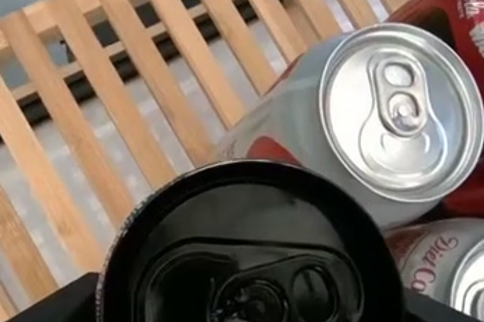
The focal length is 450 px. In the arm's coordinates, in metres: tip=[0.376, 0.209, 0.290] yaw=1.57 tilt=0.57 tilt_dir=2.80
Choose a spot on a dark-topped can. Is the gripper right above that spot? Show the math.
Dark-topped can: at (246, 305)
Where the gripper would land: (222, 291)
Error right in the image ≈ -0.003 m
Error up in the image ≈ -0.003 m
Image right, in the arm's axes = (cos(yaw), sin(yaw)) = (cos(1.57), sin(1.57)) = (0.001, 1.000)
Image up, in the arm's axes = (-sin(yaw), cos(yaw)) = (-1.000, 0.001)
Move = error right × image right + error up × image up = -0.003 × (0.001, 1.000) + (-0.003) × (-1.000, 0.001) = (0.003, -0.003) m
Target = tip + move = (0.376, 0.209) + (0.003, -0.003) = (0.379, 0.206) m
Distance to move = √(0.003² + (-0.003)²) = 0.004 m
Lined up (within 0.02 m)? 0.004 < 0.02, so yes
